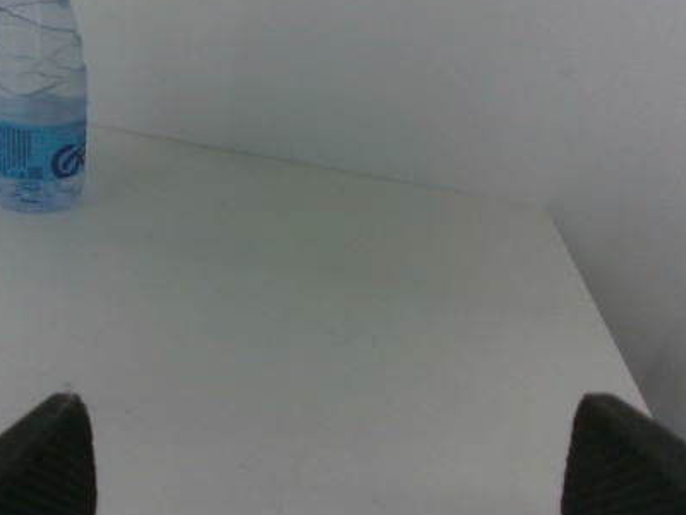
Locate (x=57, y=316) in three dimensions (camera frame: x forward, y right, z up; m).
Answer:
(0.399, -0.150, -0.031)

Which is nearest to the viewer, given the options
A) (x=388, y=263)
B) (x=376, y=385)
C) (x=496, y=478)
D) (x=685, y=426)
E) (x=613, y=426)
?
(x=613, y=426)

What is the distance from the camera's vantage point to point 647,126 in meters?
0.645

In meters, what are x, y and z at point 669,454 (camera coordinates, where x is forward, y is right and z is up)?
(0.098, 0.039, -0.024)

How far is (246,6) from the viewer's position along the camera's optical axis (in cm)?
58.7

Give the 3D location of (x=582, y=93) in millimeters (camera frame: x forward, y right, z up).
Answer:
(631, 189, 130)

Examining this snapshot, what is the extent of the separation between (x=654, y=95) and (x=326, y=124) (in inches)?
10.20

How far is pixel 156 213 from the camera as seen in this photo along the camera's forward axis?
516mm

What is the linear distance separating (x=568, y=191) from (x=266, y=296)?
326mm

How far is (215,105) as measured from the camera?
62.7cm

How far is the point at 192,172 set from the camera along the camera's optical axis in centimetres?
58.2

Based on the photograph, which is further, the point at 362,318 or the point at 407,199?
the point at 407,199

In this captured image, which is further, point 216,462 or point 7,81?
point 7,81

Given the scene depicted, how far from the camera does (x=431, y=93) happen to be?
62.7 centimetres

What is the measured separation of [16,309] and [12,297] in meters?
0.011

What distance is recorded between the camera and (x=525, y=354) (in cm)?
47.5

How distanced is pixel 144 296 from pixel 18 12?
0.177m

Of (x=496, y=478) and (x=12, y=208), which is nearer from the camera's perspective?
(x=496, y=478)

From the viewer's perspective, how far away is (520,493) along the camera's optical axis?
372 millimetres

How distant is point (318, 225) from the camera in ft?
1.828

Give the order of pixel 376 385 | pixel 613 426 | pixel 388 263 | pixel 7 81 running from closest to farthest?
pixel 613 426
pixel 376 385
pixel 7 81
pixel 388 263

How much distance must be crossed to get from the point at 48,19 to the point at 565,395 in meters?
0.364

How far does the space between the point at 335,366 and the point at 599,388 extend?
0.157 metres
